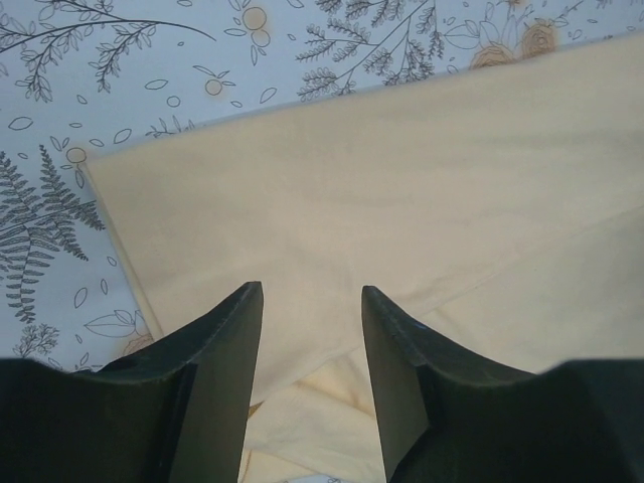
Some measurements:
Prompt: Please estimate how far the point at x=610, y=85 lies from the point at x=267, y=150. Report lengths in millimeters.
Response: 253 millimeters.

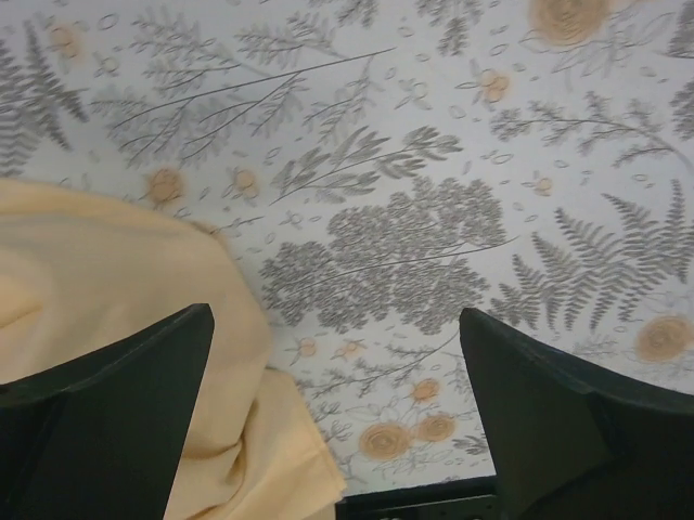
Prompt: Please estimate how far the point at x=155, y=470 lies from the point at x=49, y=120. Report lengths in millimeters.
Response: 201 millimeters.

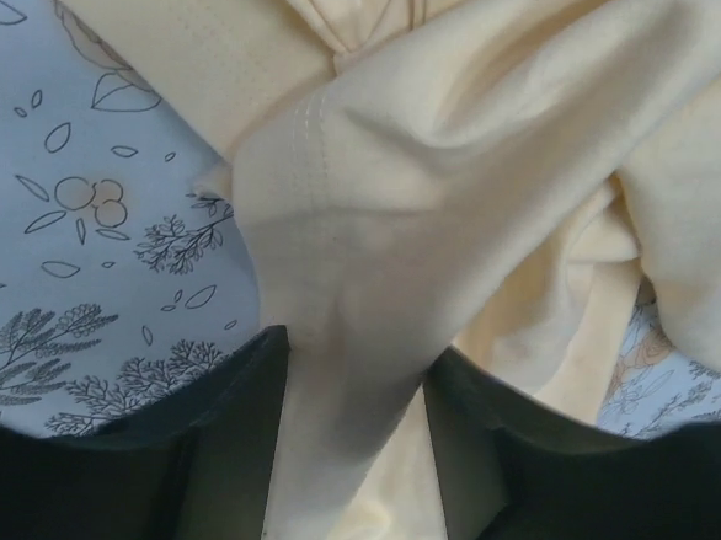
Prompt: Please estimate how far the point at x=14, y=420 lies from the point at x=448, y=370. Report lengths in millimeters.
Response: 137 millimeters.

